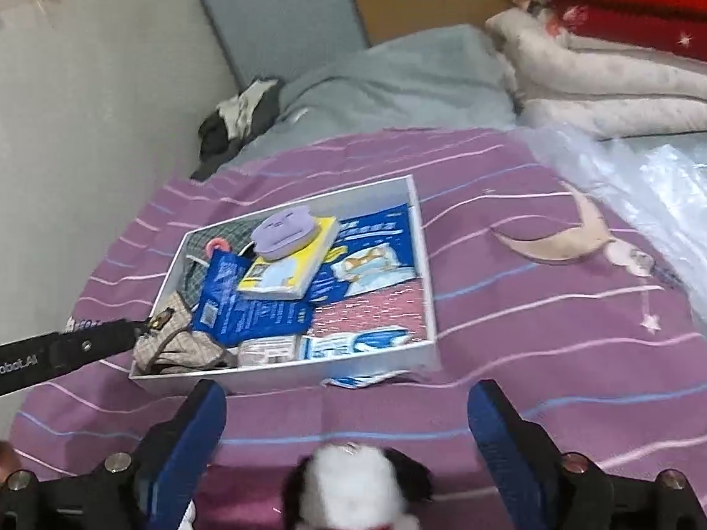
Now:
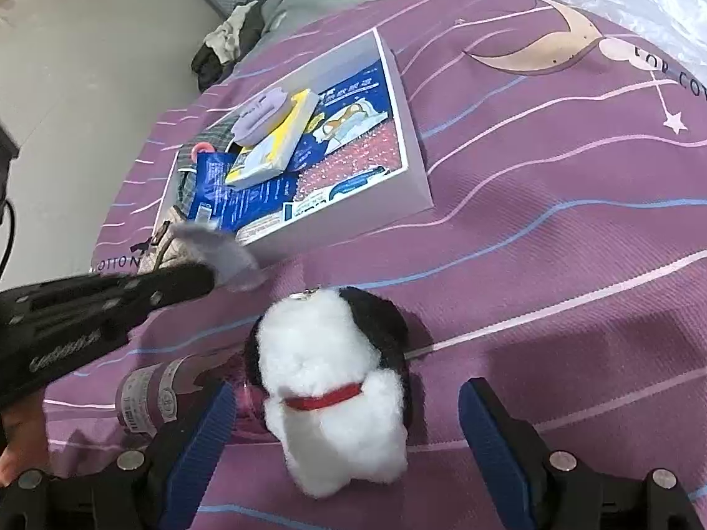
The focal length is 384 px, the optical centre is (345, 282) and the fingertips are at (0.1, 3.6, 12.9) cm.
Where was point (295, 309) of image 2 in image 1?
[349, 464]
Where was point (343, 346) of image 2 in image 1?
[386, 499]
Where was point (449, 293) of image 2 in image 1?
[454, 456]
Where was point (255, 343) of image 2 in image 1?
[300, 480]
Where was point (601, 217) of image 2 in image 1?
[583, 411]
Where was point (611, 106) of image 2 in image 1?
[604, 308]
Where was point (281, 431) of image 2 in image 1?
out of view
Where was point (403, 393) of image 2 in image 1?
out of view
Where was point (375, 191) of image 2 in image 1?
[399, 353]
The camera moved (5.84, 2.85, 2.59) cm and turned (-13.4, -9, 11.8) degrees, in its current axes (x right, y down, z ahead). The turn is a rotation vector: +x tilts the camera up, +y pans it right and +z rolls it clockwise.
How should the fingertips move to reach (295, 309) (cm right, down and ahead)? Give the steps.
In image 1: (349, 464)
Lens distortion: noticeable, but triangulation still works here
Without the rotation = (349, 464) rotated by (13.4, 9, -11.8) degrees = (434, 356)
Disparity in x = 434 - 295 = 139 px
Pixels from centre = 434 - 345 = 89 px
Depth = (focal length * move right - pixels from centre * move ahead) / disparity = (384 * 5.84 - 89 * 2.59) / 139 = (2242.56 - 230.51) / 139 = 2012.05 / 139 = 14.5 cm
Right of the camera = (x - centre x) * depth / focal length = (295 - 345) * 14.5 / 384 = -1.9 cm
Down from the camera = (y - centre y) * depth / focal length = (309 - 282) * 14.5 / 384 = 1.0 cm
Offset = (right, down, depth) - fingertips = (-1.9, 1.0, 14.5) - (0.1, 3.6, 12.9) = (-2.0, -2.6, 1.6) cm
Between the fingers? no
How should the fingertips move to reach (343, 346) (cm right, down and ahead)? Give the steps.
In image 1: (386, 499)
Lens distortion: too large to triangulate
Depth ≈ 13.4 cm
Right of the camera = (x - centre x) * depth / focal length = (343 - 345) * 13.4 / 384 = -0.1 cm
Down from the camera = (y - centre y) * depth / focal length = (346 - 282) * 13.4 / 384 = 2.2 cm
Offset = (right, down, depth) - fingertips = (-0.1, 2.2, 13.4) - (0.1, 3.6, 12.9) = (-0.2, -1.4, 0.5) cm
Between the fingers? maybe
